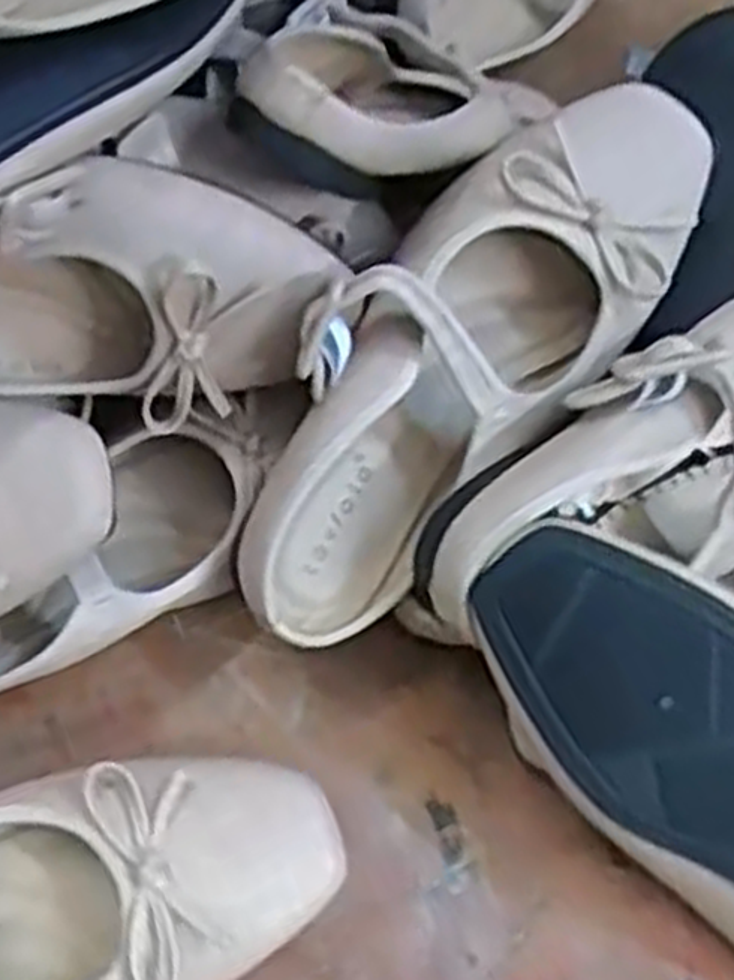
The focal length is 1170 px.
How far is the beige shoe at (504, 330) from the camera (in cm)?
42.1
